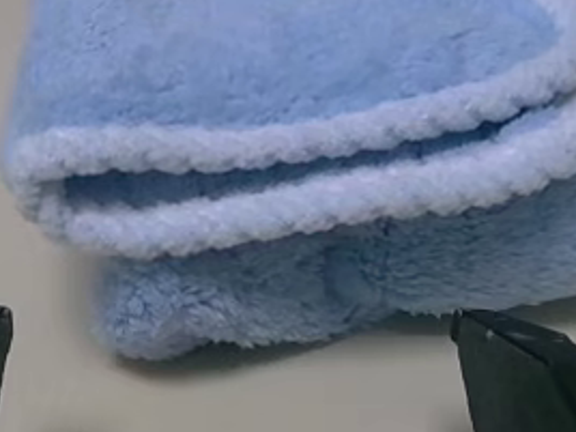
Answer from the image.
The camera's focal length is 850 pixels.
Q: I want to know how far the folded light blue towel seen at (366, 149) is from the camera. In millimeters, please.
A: roughly 145 millimeters
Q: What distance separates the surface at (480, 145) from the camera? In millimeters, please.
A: roughly 149 millimeters
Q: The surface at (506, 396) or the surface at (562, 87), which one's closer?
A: the surface at (506, 396)
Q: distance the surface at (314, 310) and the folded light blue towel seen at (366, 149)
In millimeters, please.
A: roughly 36 millimeters
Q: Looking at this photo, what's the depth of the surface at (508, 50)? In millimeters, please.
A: roughly 152 millimeters
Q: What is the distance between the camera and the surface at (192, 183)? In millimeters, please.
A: roughly 143 millimeters
